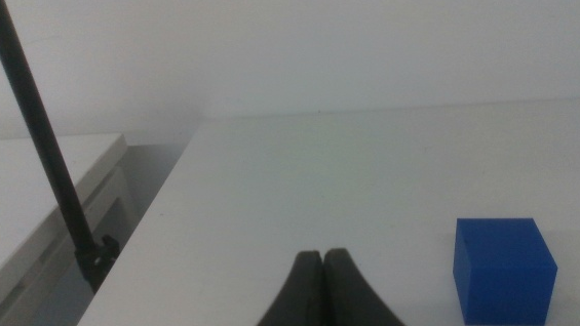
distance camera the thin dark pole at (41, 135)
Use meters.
approximately 0.404 m
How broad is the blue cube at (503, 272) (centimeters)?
approximately 6.8 cm
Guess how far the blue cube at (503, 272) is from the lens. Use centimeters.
approximately 28.1 cm
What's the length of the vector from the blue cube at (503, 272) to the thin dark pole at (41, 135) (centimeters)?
approximately 38.1 cm
